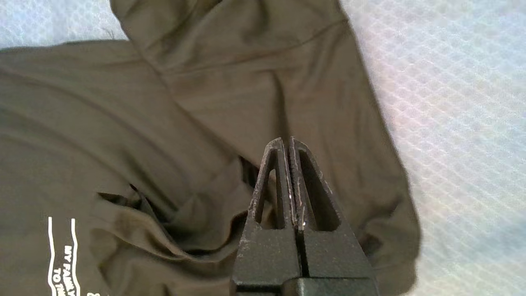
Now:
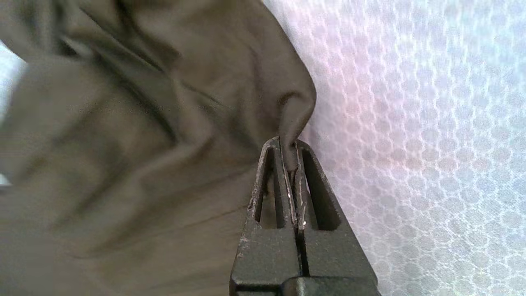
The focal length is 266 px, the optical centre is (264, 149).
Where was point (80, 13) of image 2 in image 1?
out of view
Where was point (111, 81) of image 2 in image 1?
out of view
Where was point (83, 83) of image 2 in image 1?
out of view
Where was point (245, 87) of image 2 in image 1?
out of view
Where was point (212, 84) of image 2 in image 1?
out of view
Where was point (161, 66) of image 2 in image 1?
out of view
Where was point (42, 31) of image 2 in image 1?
out of view
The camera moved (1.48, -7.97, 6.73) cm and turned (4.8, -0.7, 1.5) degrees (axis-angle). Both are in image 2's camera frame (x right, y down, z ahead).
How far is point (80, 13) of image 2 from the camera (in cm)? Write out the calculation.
Same point in image 1: out of view, so can't triangulate
Depth by eye: about 13.1 cm
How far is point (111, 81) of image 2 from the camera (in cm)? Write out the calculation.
Same point in image 1: out of view, so can't triangulate
Depth by eye: about 13.7 cm
